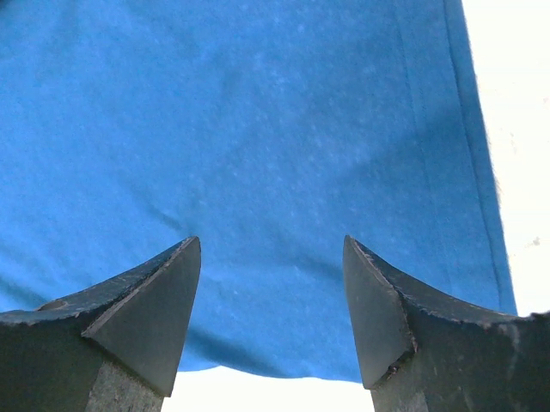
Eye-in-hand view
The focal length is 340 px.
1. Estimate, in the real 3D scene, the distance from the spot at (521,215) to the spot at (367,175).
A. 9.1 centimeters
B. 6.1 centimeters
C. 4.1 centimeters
A.
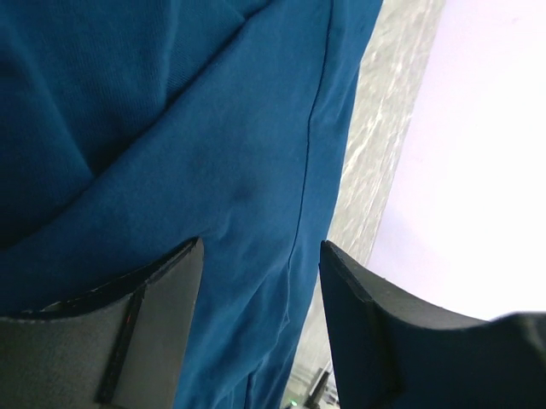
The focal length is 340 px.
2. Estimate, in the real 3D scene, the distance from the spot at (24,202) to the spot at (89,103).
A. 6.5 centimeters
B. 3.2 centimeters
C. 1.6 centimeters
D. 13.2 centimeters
B.
